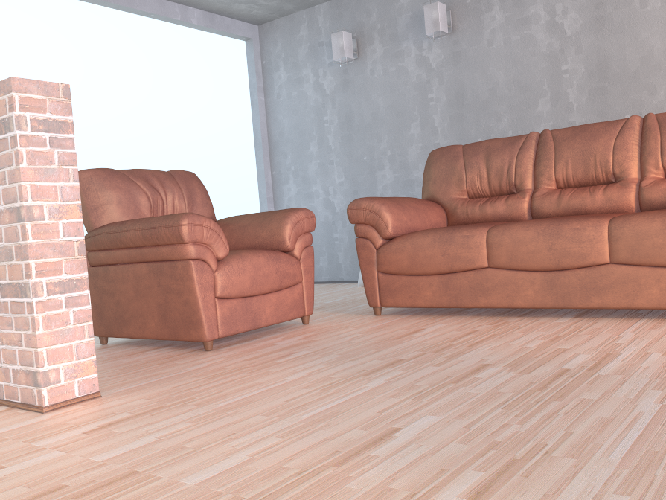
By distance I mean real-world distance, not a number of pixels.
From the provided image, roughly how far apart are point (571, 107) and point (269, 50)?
2907mm

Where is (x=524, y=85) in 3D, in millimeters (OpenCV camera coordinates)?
(1383, -1192, 4772)

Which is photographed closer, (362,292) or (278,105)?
(362,292)

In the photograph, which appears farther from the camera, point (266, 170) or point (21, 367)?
point (266, 170)

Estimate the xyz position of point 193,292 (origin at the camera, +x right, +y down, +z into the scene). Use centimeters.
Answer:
(-61, 18, 288)

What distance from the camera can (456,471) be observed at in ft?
4.32

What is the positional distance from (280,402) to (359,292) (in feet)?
9.86

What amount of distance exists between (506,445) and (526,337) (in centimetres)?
127

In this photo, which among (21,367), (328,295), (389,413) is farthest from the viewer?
(328,295)

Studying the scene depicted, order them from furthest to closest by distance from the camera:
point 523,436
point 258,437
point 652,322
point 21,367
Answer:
point 652,322 → point 21,367 → point 258,437 → point 523,436

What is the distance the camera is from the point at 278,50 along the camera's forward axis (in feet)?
20.1

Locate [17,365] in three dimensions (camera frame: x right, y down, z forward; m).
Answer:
(-1.03, 0.38, 2.16)

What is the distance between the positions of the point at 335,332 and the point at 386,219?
0.71m

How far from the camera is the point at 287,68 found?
6073mm

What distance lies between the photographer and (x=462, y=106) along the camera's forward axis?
5.07 m

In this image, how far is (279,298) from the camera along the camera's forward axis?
331cm

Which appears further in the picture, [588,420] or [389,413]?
[389,413]

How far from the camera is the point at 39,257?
209 centimetres

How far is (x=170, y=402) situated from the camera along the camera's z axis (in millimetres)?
2080

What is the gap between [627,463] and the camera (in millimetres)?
1283

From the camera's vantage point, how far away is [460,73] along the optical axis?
5054 mm

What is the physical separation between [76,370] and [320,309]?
2.12 meters

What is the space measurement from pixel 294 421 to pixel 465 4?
4.13 metres
